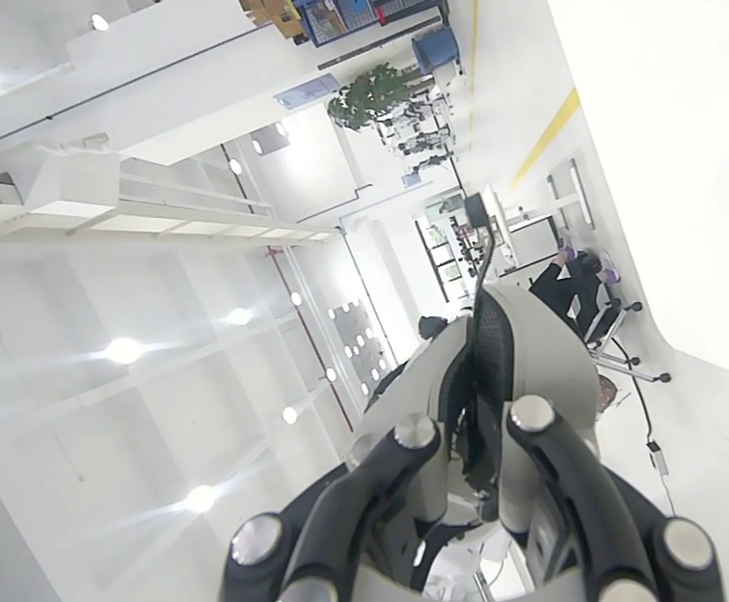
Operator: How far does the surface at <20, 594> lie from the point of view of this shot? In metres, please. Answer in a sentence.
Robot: Seen from the camera, the surface at <20, 594> lies at a depth of 4.29 metres.
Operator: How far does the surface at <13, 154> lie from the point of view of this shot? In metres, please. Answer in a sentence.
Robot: Seen from the camera, the surface at <13, 154> lies at a depth of 5.68 metres.
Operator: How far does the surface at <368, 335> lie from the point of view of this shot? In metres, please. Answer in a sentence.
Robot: Seen from the camera, the surface at <368, 335> lies at a depth of 7.52 metres.
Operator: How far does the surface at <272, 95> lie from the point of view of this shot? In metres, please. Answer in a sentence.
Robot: Seen from the camera, the surface at <272, 95> lies at a depth of 5.36 metres.
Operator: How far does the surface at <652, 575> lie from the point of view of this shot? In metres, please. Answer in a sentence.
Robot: Seen from the camera, the surface at <652, 575> lies at a depth of 0.06 metres.
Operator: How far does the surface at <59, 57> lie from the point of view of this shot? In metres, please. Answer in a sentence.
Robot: Seen from the camera, the surface at <59, 57> lies at a depth of 5.85 metres.
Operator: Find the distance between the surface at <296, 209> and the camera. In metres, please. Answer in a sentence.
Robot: The distance from the camera to the surface at <296, 209> is 7.96 metres.
